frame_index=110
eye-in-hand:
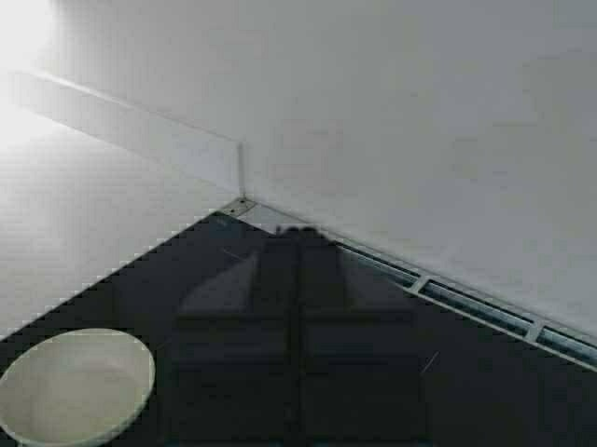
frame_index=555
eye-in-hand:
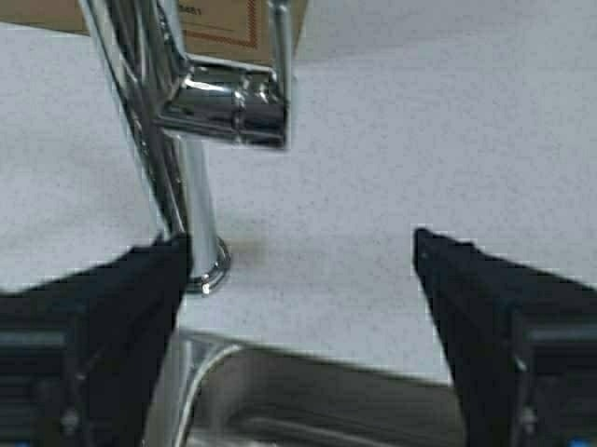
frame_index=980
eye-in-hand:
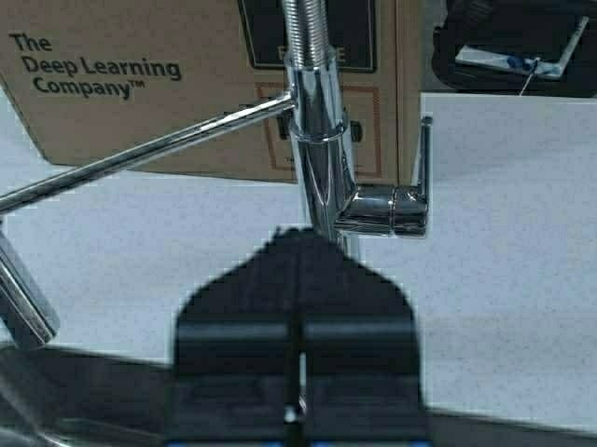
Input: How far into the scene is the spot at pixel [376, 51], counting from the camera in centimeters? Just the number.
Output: 63.5
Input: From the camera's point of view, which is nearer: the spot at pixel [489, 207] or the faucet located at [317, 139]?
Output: faucet located at [317, 139]
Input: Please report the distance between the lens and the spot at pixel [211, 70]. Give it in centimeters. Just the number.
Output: 71.4
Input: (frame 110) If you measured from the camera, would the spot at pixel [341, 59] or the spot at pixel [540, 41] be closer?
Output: spot at pixel [540, 41]
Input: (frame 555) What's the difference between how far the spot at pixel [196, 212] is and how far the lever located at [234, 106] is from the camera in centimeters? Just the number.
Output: 11.3
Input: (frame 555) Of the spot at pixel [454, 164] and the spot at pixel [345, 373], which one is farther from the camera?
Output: spot at pixel [454, 164]
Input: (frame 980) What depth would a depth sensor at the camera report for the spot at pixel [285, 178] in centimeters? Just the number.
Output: 79.0
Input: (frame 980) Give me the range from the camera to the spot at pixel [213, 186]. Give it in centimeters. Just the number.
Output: 79.9
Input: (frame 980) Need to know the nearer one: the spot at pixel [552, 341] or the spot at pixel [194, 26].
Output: spot at pixel [552, 341]
